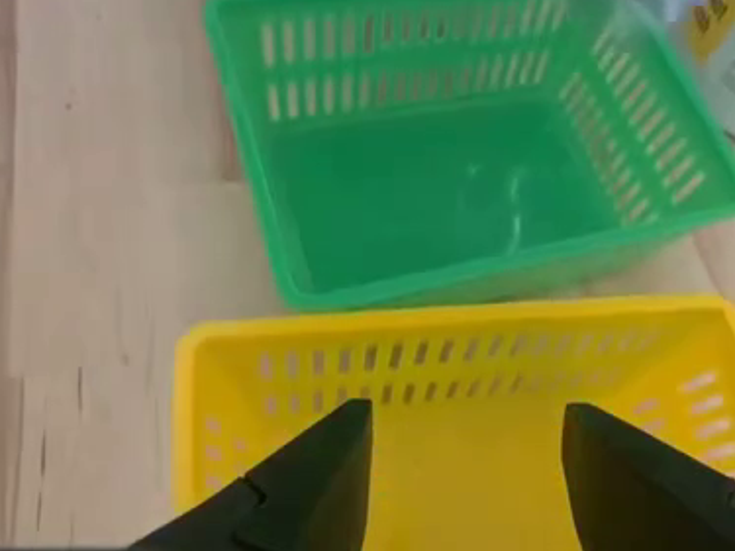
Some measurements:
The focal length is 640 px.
Q: how far till the fingertips are even with the yellow bin near (x=465, y=383)
1) 0.16 meters
2) 0.08 meters
3) 0.11 meters
4) 0.06 meters
A: 2
